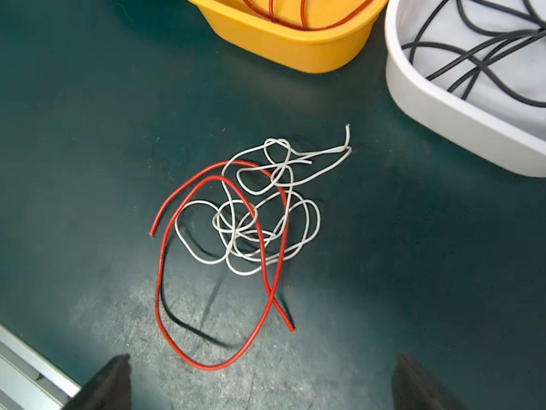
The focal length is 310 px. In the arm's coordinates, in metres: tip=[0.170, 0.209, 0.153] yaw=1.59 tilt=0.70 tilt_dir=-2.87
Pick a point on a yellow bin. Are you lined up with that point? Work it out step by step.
Yellow bin: at (282, 43)
Where the gripper would land if lowered vertically: (295, 311)
Gap right in the image ≈ -0.002 m
Gap up in the image ≈ 0.175 m
Image right, in the arm's axes = (cos(yaw), sin(yaw)) = (cos(1.59), sin(1.59)) = (-0.019, 1.000)
Image up, in the arm's axes = (-sin(yaw), cos(yaw)) = (-1.000, -0.019)
Move = gap right × image right + gap up × image up = -0.002 × (-0.019, 1.000) + 0.175 × (-1.000, -0.019) = (-0.175, -0.005) m
Goal = tip + move = (0.170, 0.209) + (-0.175, -0.005) = (-0.005, 0.204) m
Distance to move = √((-0.175)² + (-0.005)²) = 0.175 m
Lined up (within 0.02 m)? 0.175 ≥ 0.02, so no
